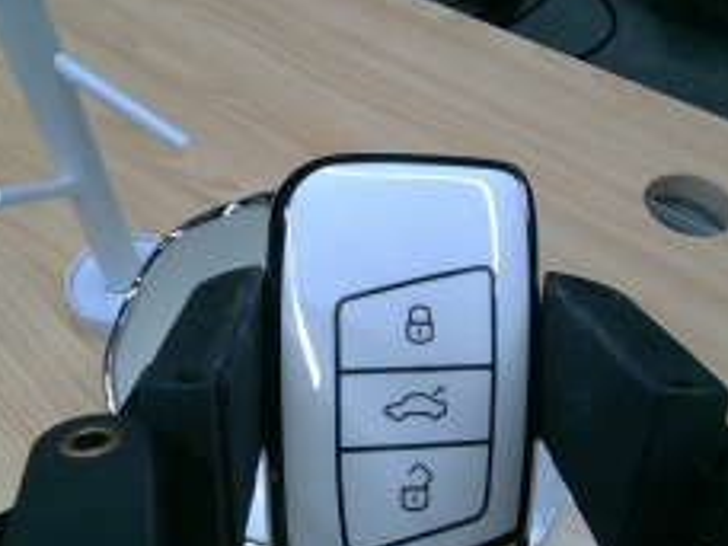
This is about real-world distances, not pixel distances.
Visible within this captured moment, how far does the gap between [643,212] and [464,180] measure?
0.319 meters

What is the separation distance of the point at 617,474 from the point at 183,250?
0.189 meters

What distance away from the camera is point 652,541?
78 mm

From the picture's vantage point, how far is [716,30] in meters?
1.612

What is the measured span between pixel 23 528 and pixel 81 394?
0.283 m

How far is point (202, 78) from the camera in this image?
1.546 ft

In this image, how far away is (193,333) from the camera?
0.277 ft

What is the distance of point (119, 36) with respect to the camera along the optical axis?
50.4 centimetres

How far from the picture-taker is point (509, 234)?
0.101 metres

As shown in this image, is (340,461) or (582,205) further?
(582,205)

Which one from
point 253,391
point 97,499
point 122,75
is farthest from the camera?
point 122,75

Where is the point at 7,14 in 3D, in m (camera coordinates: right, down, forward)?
(-0.117, -0.085, 0.228)

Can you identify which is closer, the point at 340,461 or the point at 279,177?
the point at 340,461

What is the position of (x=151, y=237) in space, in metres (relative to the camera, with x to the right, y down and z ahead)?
(-0.117, -0.019, 0.380)

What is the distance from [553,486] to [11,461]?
231mm

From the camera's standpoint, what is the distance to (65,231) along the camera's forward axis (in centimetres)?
38.3

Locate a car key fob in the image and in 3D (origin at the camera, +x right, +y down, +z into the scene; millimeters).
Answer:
[400,384], at (5, 16, 97)

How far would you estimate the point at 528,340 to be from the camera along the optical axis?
100 mm
